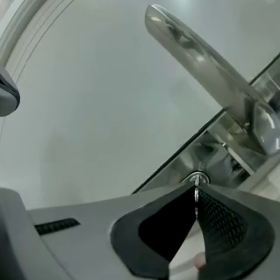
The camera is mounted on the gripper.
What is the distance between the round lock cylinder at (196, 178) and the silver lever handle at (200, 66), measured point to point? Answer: 10.3cm.
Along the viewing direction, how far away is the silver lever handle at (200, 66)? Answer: 6.3cm.
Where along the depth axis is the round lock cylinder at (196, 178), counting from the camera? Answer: 12.1cm.
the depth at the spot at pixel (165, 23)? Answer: 6.8cm.
